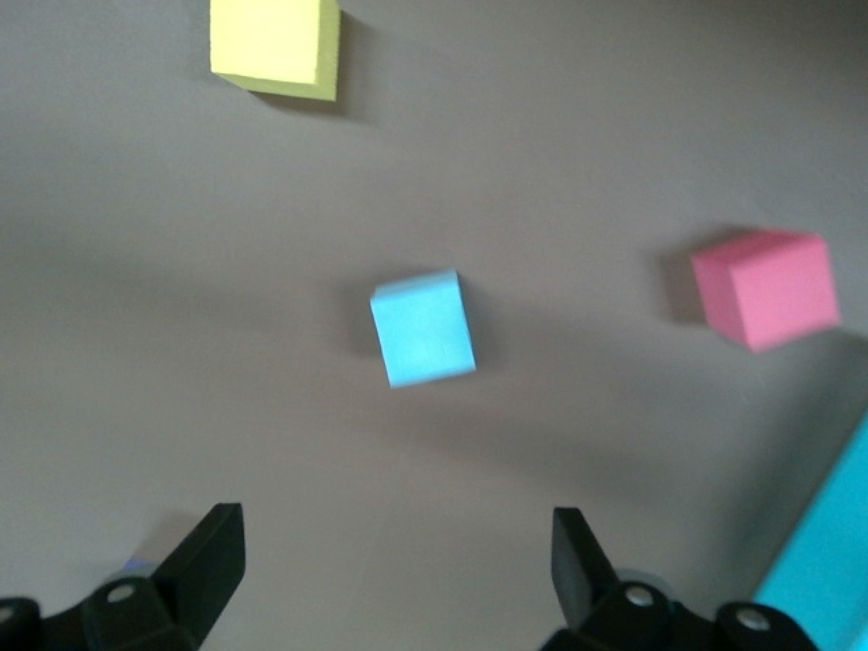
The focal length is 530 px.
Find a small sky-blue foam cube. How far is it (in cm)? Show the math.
Location: (421, 319)
Endpoints: (379, 338), (465, 320)
Size in the image = sqrt((465 - 379)^2 + (338 - 320)^2) = 88 px
Real size ≈ 5.9 cm
Depth = focal length * real size / size in the image = 530 * 5.9 / 88 = 35.5 cm
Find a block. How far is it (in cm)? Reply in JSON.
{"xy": [766, 284], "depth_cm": 34.3}
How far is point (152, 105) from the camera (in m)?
0.373
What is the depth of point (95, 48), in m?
0.365
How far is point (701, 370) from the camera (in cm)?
42.0
